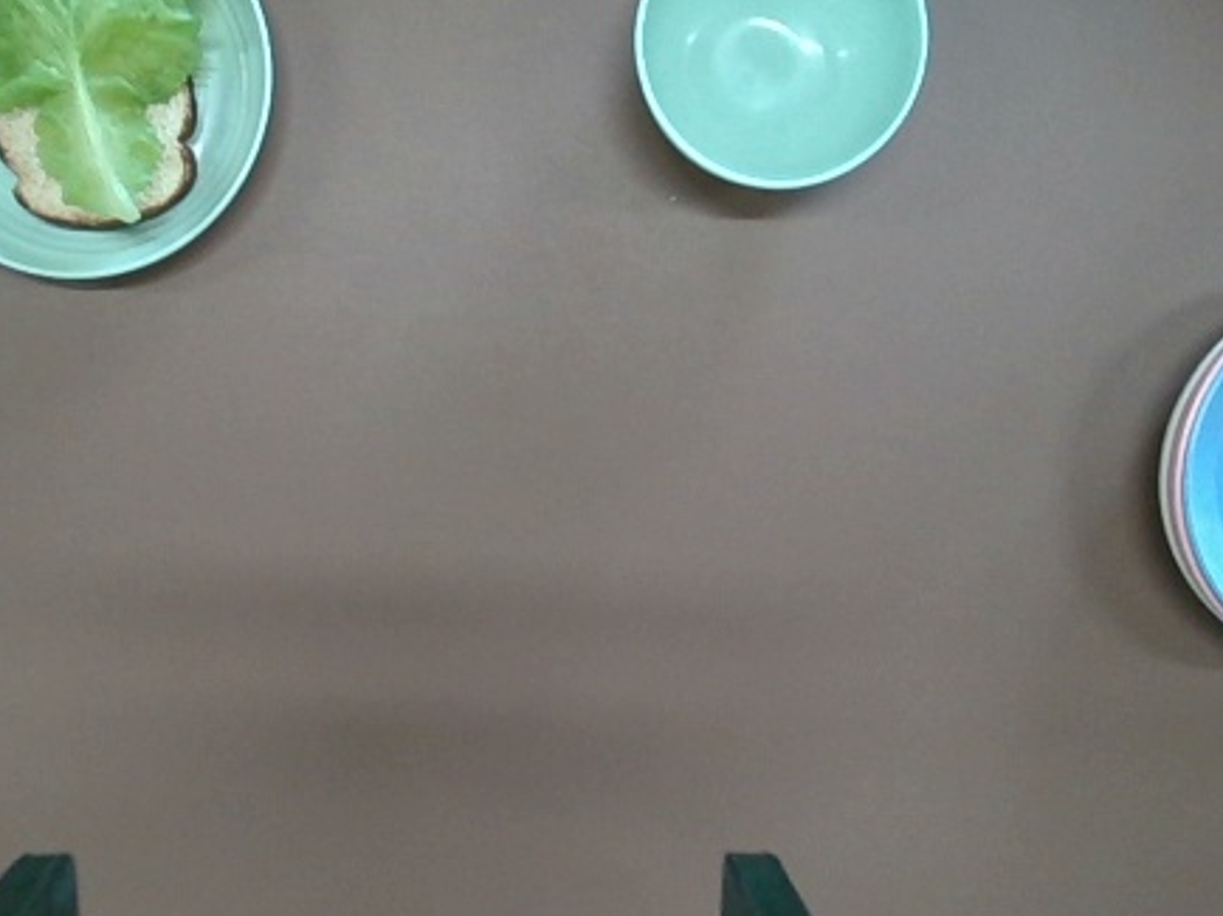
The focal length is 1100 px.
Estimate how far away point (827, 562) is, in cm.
57.0
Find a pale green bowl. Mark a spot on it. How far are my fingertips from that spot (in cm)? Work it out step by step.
Where the fingertips would meet: at (402, 878), depth: about 16.4 cm
Pale green bowl: at (784, 32), depth: about 53.4 cm
Ahead = object depth - fingertip depth = 53.4 - 16.4 = 37.0 cm
Right of the fingertips: about 16.4 cm
Down from the fingertips: about -27.5 cm
Distance = sqrt(ahead^2 + right^2 + down^2) = sqrt(37.0^2 + 16.4^2 + (-27.5)^2) = 48.9 cm
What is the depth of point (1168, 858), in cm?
58.0
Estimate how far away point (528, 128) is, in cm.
55.5
